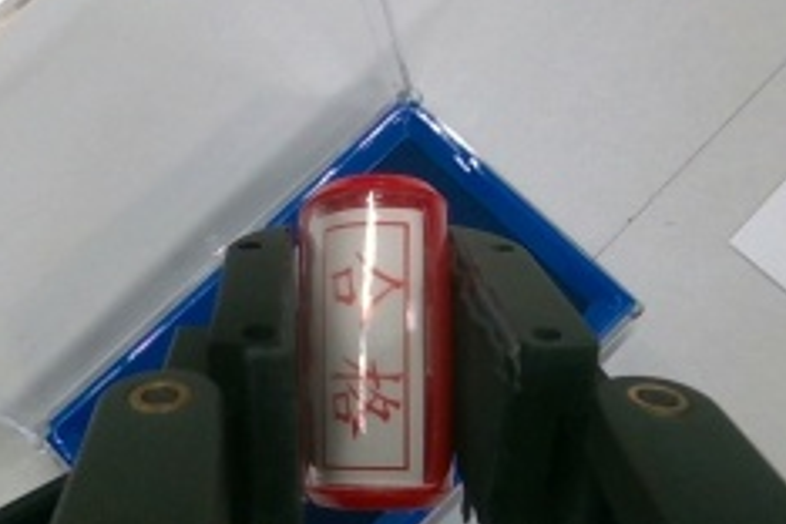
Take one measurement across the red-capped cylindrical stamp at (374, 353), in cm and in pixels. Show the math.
Physical size ≈ 4.7 cm
Edge pixels: (372, 176), (377, 505)
Apparent size = √((377 − 372)² + (505 − 176)²) = 329 px
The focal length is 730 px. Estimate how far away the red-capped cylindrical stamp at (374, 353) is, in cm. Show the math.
Depth = focal length × physical size / apparent size = 730 × 4.7 / 329 = 10.4 cm
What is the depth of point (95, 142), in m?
0.215
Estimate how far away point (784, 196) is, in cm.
20.4
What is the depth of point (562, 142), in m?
0.211
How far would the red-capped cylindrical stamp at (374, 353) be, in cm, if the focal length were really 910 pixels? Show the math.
Depth = focal length × physical size / apparent size = 910 × 4.7 / 329 = 13.0 cm
